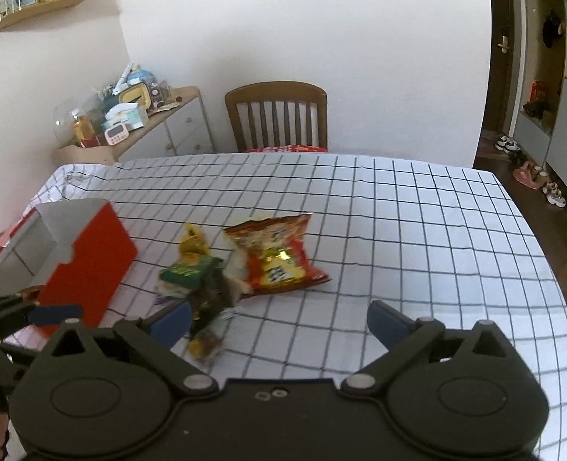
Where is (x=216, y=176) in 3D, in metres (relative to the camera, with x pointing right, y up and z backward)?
(-0.136, 0.111, -0.542)

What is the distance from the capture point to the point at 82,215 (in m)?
0.380

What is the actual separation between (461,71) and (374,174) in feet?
2.707

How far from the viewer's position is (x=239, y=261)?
0.348 meters

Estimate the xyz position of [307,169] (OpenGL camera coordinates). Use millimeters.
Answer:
(46, 116, -513)

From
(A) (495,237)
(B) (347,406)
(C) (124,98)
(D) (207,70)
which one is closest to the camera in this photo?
(B) (347,406)

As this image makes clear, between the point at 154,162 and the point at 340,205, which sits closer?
the point at 340,205

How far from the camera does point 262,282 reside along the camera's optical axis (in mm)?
304

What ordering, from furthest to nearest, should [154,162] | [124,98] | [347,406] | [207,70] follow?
1. [207,70]
2. [124,98]
3. [154,162]
4. [347,406]

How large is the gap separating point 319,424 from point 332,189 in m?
0.434

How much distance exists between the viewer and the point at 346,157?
1.739ft

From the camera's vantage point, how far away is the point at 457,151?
1.034 metres

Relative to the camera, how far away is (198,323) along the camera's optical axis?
11.15 inches

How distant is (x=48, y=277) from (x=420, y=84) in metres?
1.258

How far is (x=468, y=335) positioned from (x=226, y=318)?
27.4cm

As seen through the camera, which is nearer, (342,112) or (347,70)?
(347,70)

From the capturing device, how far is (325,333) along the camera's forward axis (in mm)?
275

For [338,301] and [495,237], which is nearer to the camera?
[338,301]

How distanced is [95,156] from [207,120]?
2.075 ft

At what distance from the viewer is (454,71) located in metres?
0.804

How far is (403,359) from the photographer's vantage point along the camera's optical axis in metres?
0.062

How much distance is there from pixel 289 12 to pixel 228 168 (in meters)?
0.762

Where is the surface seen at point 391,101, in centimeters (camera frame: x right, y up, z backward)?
(44.0, 53.0, -97.3)
